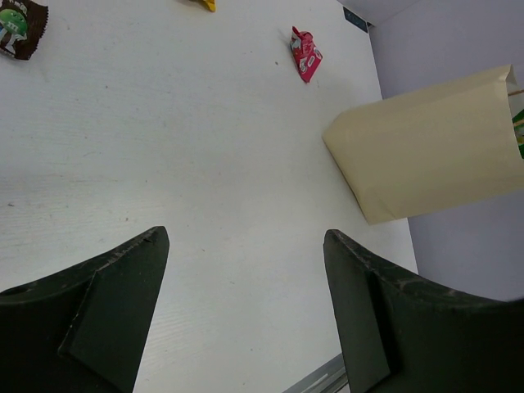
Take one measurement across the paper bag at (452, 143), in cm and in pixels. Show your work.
True size ≈ 25.3 cm
Edges: (344, 175), (512, 127)
Size in the image = √((512 - 344)² + (175 - 127)²) = 175 px
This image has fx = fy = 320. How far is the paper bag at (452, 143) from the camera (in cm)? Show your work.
Depth = focal length · true size / size in the image = 320 · 25.3 / 175 = 46.3 cm
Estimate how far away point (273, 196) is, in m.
0.468
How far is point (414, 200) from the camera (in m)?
0.531
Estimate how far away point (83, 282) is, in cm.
8.3
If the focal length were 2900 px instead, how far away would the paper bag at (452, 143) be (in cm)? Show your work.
Depth = focal length · true size / size in the image = 2900 · 25.3 / 175 = 419.3 cm
